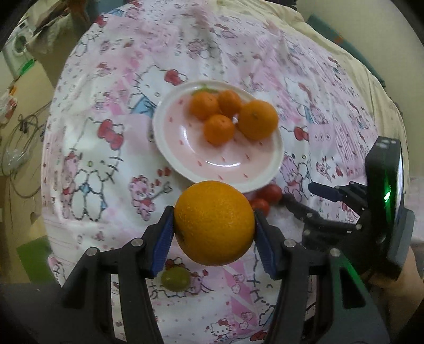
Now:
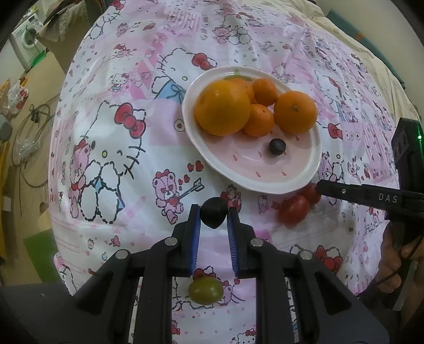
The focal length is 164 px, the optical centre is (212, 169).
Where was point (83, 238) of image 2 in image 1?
[73, 234]
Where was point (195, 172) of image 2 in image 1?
[164, 176]
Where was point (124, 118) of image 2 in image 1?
[105, 133]
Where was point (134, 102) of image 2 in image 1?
[113, 118]
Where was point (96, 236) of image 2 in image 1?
[84, 233]
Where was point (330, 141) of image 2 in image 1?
[296, 143]
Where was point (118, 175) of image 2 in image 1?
[102, 181]
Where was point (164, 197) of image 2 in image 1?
[139, 198]
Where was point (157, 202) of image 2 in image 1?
[133, 202]
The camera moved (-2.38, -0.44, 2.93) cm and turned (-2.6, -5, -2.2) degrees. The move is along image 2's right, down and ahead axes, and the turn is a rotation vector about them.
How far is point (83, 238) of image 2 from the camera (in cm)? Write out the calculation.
Match in image 1: (73, 234)
Lens distortion: too large to triangulate
Estimated depth ~ 11.2 cm
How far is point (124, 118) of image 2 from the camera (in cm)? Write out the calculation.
Match in image 1: (105, 133)
Lens distortion: too large to triangulate
Estimated depth ~ 15.6 cm
